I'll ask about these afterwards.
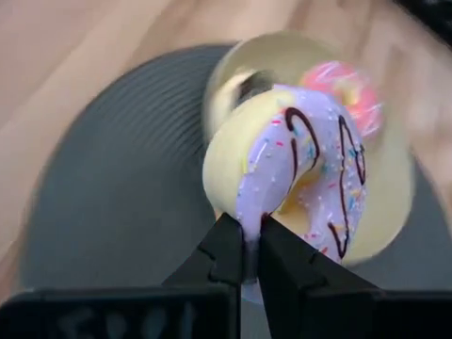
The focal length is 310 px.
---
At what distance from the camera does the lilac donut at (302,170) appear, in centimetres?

11.1

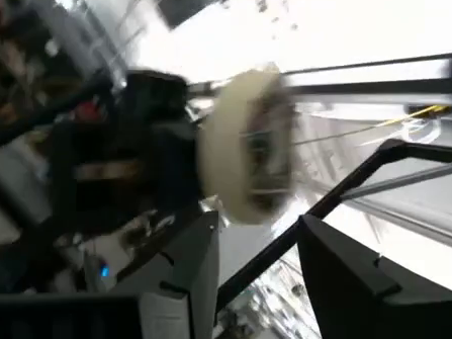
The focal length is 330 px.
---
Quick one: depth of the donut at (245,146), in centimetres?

14.9

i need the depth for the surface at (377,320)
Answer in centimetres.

6.1

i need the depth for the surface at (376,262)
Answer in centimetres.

7.1

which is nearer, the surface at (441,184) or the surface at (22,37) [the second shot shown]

surface at (441,184)

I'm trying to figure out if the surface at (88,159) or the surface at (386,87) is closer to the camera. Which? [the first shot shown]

surface at (88,159)

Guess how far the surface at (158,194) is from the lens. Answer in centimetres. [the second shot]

21.1

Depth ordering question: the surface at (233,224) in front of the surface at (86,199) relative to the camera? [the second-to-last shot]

yep

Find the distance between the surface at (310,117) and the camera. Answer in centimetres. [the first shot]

11.2

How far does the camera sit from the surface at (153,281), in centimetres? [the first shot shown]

18.3

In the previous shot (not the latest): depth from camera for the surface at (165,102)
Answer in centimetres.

22.6

